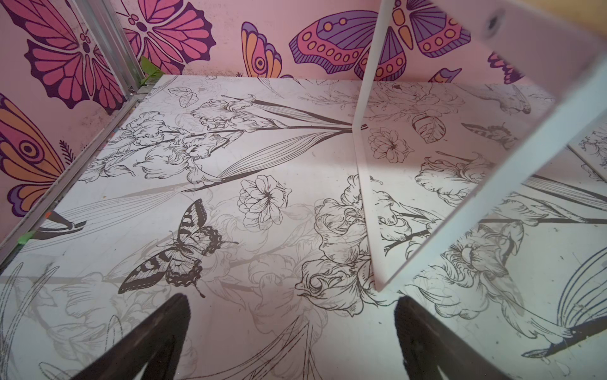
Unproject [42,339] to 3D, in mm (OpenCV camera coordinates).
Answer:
(-168, 96, 142)

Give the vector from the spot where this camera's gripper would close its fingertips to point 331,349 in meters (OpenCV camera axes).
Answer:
(0.025, 0.052, 0.048)

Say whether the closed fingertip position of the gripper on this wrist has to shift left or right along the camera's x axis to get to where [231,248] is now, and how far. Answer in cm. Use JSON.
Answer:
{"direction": "left", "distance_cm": 5.4}

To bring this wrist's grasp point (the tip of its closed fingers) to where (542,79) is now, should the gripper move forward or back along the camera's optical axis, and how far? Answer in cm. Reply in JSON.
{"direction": "back", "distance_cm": 3.5}

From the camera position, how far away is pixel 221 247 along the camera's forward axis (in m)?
0.185

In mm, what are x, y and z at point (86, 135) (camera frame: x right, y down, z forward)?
(-310, -72, 317)

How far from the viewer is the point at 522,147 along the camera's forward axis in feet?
0.204

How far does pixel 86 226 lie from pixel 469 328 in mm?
323

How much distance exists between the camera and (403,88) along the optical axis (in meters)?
0.371

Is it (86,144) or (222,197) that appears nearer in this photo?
(222,197)

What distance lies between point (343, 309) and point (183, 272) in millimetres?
128

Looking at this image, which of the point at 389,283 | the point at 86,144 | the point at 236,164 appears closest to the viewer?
the point at 389,283

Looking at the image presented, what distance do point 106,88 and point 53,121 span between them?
10.7 cm

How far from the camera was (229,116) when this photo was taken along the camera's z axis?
0.305 m

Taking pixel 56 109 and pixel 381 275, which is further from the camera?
pixel 56 109

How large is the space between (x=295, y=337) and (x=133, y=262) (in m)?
0.142

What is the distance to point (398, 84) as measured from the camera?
37.9 cm

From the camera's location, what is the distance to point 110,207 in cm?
20.6

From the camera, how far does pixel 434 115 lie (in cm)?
32.1

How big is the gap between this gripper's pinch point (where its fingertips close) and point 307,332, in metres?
0.071

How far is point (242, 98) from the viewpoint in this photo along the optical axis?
0.334 metres

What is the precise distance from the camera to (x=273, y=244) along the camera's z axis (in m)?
0.188

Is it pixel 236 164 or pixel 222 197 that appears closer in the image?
pixel 222 197

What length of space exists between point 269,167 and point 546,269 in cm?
26.6

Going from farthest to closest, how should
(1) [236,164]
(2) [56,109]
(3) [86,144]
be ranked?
(3) [86,144] → (2) [56,109] → (1) [236,164]

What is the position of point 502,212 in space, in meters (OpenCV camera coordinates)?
(0.212, 0.024, 0.216)

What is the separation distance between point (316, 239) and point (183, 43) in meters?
0.387
